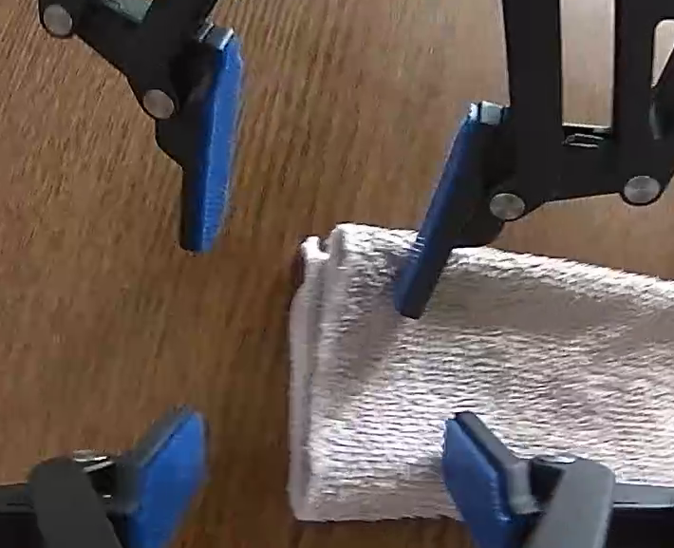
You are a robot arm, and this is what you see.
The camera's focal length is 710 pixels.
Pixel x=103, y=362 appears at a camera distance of 16.3 cm.
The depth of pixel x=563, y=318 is 17.6 cm.
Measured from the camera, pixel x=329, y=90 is 19.0 cm away.
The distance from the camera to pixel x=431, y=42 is 19.9 cm.
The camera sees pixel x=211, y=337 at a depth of 17.0 cm.
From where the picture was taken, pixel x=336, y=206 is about 18.2 cm away.
